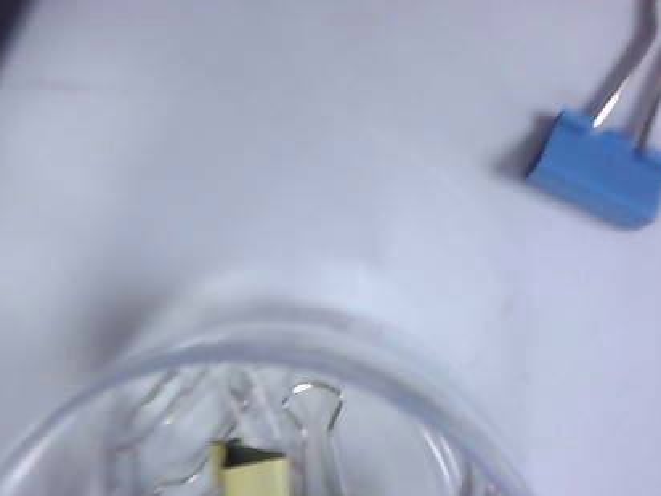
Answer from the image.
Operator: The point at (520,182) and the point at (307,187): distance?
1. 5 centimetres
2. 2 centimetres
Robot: 1
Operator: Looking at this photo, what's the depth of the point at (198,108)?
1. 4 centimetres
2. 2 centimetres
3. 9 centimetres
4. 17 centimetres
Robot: 4
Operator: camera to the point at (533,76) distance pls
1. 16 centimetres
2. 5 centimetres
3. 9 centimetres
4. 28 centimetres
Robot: 1
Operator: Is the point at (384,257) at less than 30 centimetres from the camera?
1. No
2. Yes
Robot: 2
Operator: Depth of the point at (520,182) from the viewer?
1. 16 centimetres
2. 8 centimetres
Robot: 1
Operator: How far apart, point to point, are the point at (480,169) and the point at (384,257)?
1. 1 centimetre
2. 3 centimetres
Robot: 2
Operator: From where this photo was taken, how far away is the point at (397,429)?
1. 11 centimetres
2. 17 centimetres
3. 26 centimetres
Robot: 2
